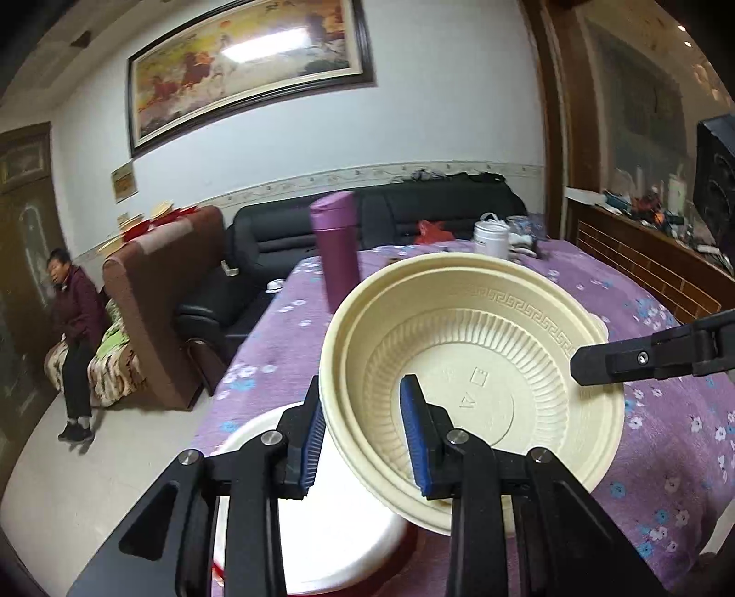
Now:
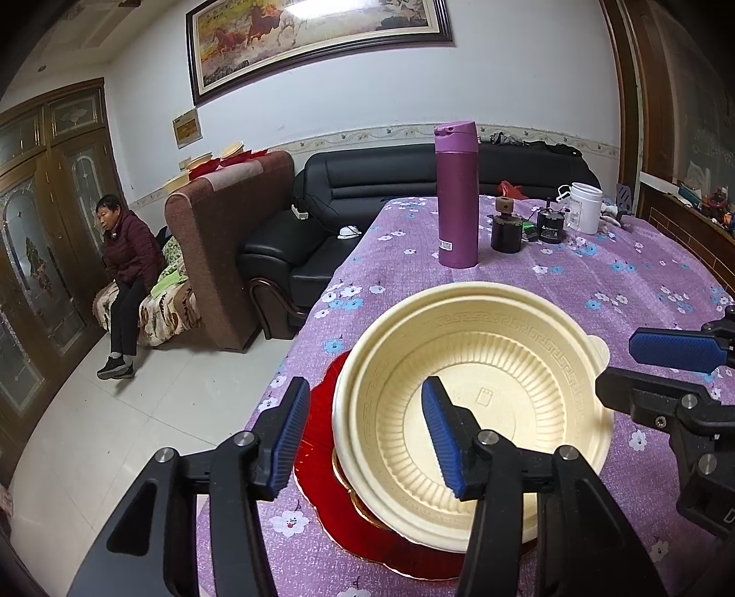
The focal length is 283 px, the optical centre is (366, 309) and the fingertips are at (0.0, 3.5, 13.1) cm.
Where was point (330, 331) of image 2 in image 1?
[227, 412]
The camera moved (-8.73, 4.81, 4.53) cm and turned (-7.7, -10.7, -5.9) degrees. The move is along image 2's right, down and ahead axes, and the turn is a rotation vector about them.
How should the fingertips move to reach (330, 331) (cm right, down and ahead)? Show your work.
Match in image 1: (227, 412)
Lens distortion: too large to triangulate
Depth ≈ 32.0 cm
Right of the camera = (x - centre x) × depth / focal length = (330 - 366) × 32.0 / 283 = -4.1 cm
Down from the camera = (y - centre y) × depth / focal length = (331 - 309) × 32.0 / 283 = 2.5 cm
From the fingertips = (right, down, depth) - fingertips = (-4.1, 2.5, 32.0) - (0.0, 3.5, 13.1) = (-4.1, -1.0, 18.9) cm
Between the fingers? no
